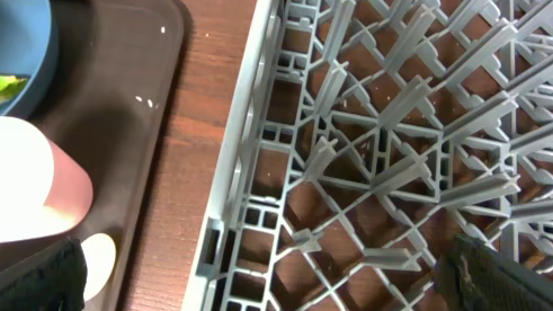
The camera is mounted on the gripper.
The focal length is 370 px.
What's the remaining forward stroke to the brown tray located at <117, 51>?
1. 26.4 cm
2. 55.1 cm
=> 1.
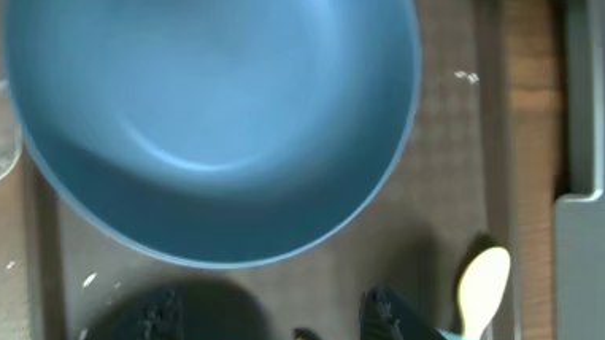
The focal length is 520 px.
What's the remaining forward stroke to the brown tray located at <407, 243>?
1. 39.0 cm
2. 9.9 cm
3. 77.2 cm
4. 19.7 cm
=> 4.
